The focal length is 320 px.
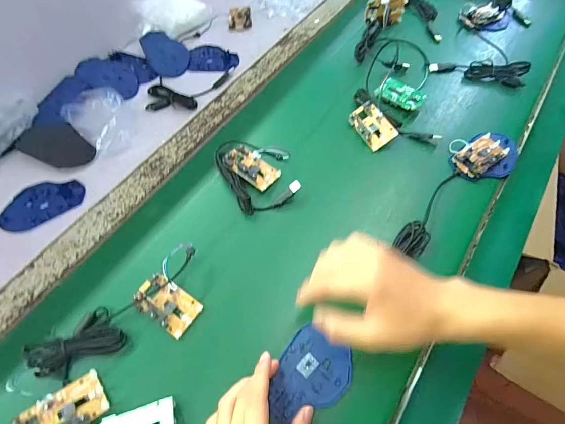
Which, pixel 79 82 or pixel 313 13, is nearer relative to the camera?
pixel 79 82

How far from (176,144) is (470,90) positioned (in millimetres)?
509

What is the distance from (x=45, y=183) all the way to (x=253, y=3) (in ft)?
1.759

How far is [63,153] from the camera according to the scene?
509 millimetres

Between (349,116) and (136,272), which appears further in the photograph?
(349,116)

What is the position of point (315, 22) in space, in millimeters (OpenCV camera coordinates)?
(68, -389, 656)

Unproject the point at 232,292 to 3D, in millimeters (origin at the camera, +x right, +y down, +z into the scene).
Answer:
(-63, 103, 415)

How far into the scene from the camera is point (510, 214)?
1.404 feet

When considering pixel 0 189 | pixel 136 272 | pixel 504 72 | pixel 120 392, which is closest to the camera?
pixel 120 392

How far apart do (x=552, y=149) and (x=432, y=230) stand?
24.6 cm

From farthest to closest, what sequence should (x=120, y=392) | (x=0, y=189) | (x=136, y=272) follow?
(x=0, y=189) → (x=136, y=272) → (x=120, y=392)

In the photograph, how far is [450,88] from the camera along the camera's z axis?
555mm

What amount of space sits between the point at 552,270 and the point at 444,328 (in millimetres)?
356

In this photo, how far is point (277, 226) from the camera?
17.77 inches

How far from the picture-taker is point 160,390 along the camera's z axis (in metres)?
0.361

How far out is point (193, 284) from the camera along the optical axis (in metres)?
0.406

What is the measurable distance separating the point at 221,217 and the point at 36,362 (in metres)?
0.255

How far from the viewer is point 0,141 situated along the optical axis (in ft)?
1.616

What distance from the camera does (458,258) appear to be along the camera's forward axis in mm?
403

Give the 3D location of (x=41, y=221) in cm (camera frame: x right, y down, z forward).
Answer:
(-33.1, 1.3, 45.8)

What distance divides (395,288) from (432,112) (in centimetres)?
37.2

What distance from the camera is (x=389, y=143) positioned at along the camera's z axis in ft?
1.600

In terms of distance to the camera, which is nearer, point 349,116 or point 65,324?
point 65,324
